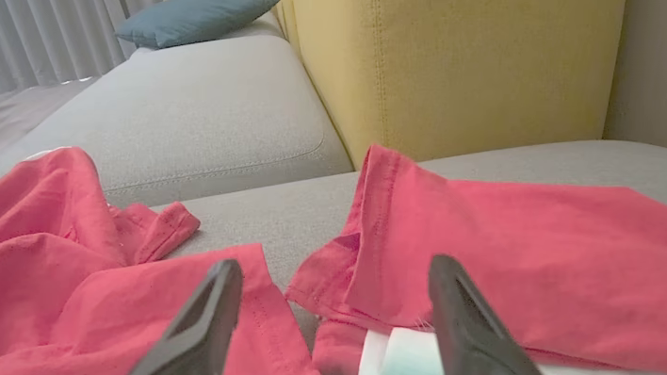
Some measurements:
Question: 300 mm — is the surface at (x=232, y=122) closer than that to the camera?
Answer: No.

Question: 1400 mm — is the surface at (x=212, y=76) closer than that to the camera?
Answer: Yes.

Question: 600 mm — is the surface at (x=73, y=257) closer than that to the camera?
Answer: Yes.

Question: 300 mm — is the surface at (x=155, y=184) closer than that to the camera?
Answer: No.

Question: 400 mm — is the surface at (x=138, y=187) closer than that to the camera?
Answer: No.

